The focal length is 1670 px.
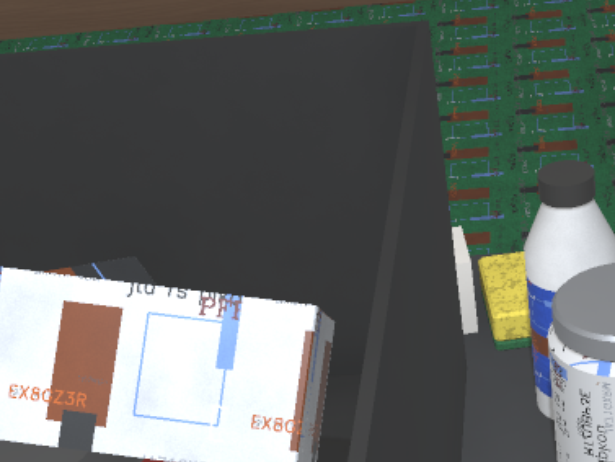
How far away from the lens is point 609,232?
0.88 meters

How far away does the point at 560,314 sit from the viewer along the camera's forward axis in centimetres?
80.5

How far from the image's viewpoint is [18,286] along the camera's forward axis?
67.6cm

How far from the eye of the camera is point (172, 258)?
3.168ft

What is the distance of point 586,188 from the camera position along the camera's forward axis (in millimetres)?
864

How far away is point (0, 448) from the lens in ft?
2.48

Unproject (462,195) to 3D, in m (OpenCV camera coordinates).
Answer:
(0.263, -0.061, 2.828)

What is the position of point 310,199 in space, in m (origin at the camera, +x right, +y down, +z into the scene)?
(0.002, -0.017, 0.936)

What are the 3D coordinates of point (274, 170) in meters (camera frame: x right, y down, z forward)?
(-0.018, -0.033, 0.930)

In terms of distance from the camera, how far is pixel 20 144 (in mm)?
941

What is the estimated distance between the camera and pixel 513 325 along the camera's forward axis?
98.7 centimetres

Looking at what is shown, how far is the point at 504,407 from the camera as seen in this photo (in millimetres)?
944
